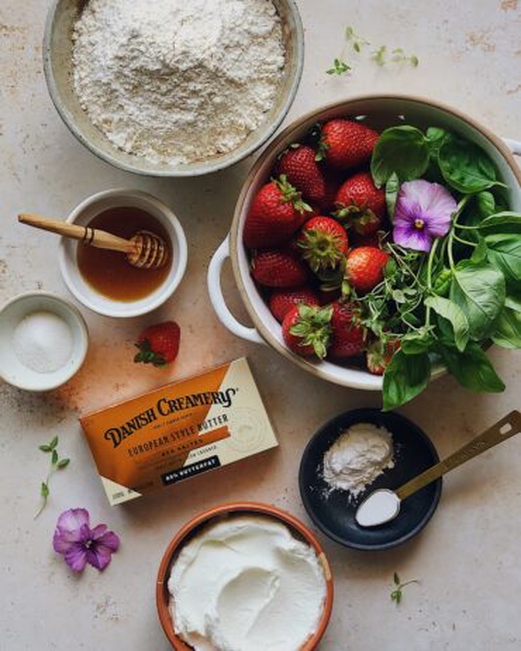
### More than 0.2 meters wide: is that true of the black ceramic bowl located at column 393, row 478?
no

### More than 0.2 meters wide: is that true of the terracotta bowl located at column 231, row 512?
no

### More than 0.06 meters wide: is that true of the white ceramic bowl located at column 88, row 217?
yes

